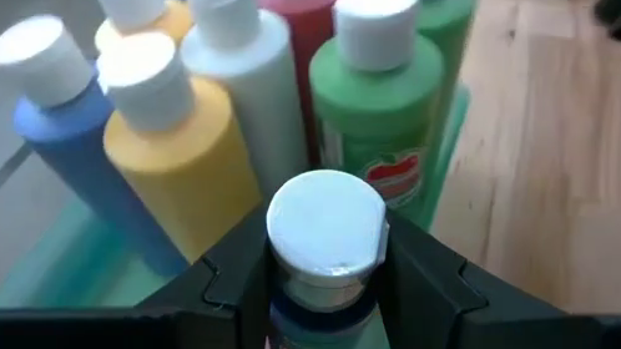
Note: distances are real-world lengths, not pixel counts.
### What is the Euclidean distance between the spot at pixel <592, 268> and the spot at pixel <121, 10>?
10.9in

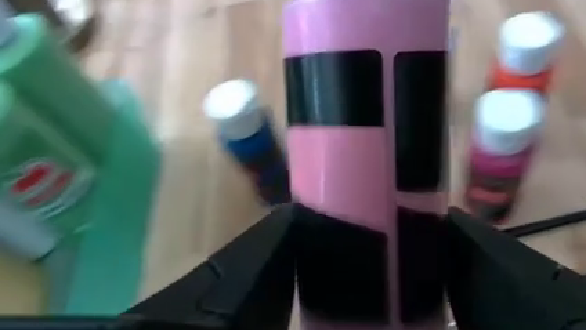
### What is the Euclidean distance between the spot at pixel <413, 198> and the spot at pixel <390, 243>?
0.4in

